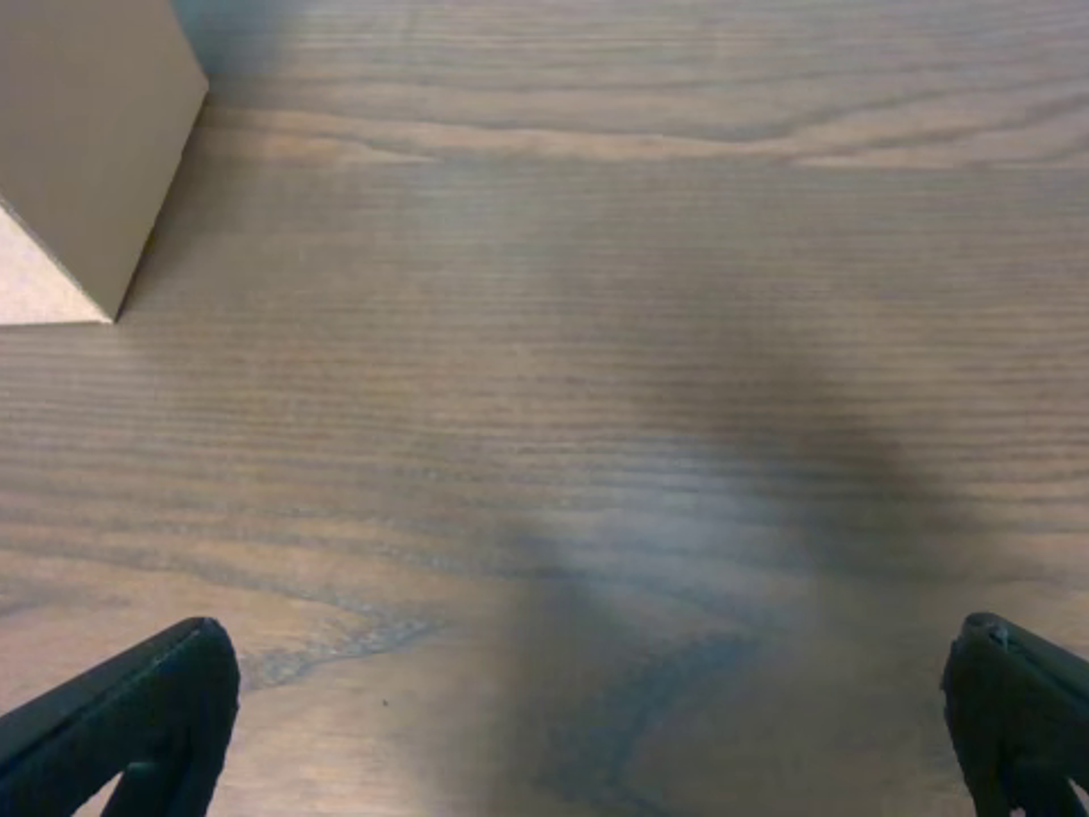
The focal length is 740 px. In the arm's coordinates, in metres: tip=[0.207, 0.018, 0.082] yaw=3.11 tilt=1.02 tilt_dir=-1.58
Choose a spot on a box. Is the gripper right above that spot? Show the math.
Box: pixel (32, 94)
Going straight down, the gripper lands at: (597, 775)
Offset right in the picture ≈ -0.163 m
Offset up in the picture ≈ 0.169 m
Picture right, in the arm's axes = (cos(yaw), sin(yaw)) = (cos(3.11), sin(3.11)) = (-1.000, 0.032)
Picture up, in the arm's axes = (-sin(yaw), cos(yaw)) = (-0.032, -1.000)
Move = offset right × picture right + offset up × picture up = -0.163 × (-1.000, 0.032) + 0.169 × (-0.032, -1.000) = (0.158, -0.174) m
New position = tip + move = (0.207, 0.018) + (0.158, -0.174) = (0.365, -0.156) m
Distance to move = √(0.158² + (-0.174)²) = 0.235 m
Lined up (within 0.02 m)? 0.235 ≥ 0.02, so no
